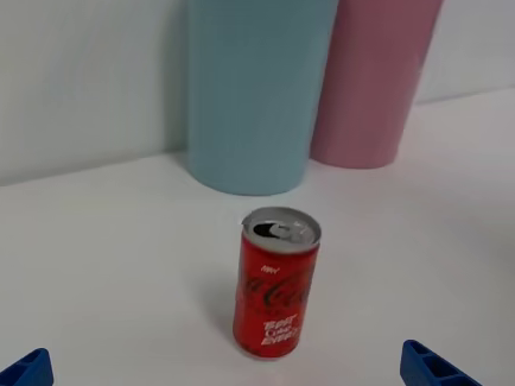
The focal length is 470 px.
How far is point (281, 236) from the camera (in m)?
0.303
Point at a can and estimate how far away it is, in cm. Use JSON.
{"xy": [278, 283], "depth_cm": 30.0}
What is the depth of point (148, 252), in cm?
44.3
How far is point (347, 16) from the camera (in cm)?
51.4
